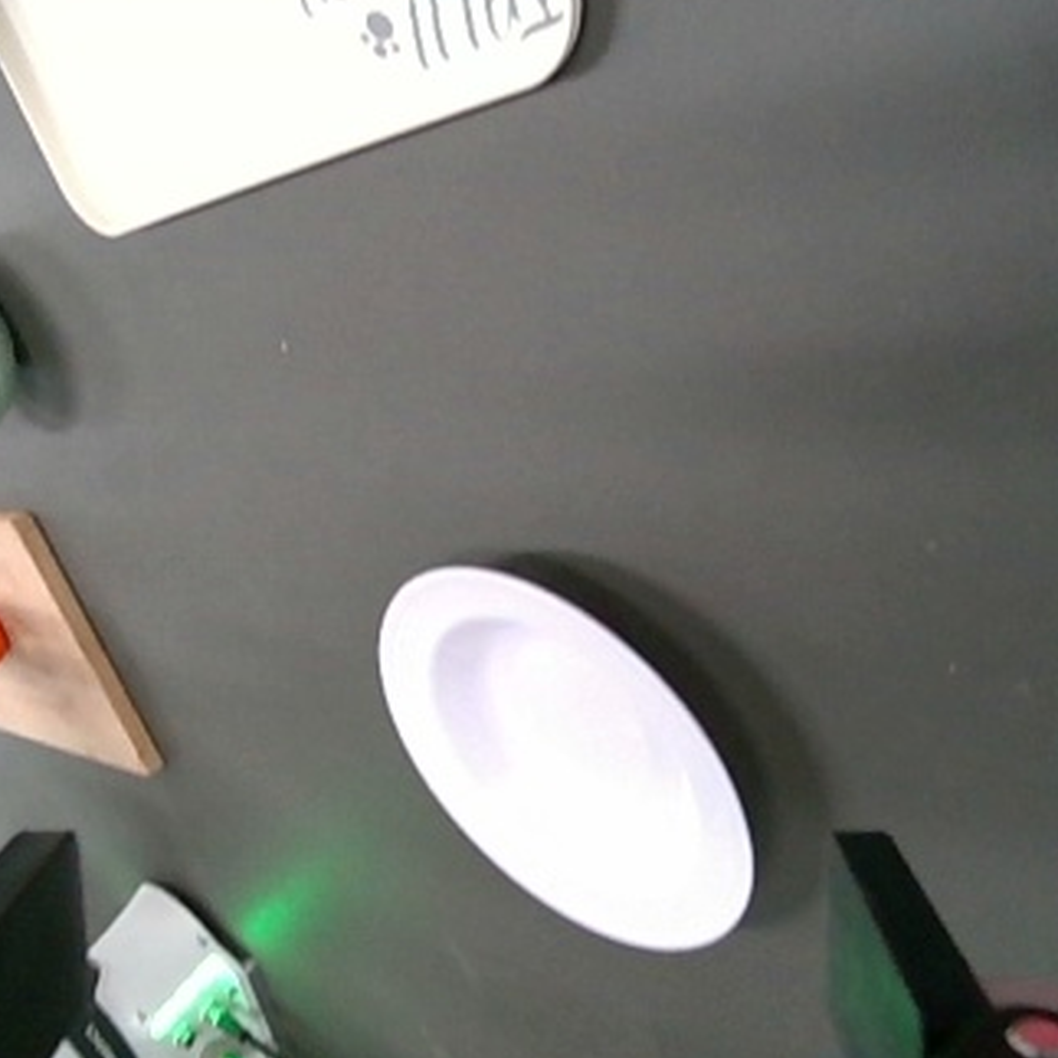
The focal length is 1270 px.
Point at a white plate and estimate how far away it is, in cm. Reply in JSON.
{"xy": [565, 758], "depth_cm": 64.8}
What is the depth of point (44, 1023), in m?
0.140
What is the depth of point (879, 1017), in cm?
12.5
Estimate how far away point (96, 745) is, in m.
1.069
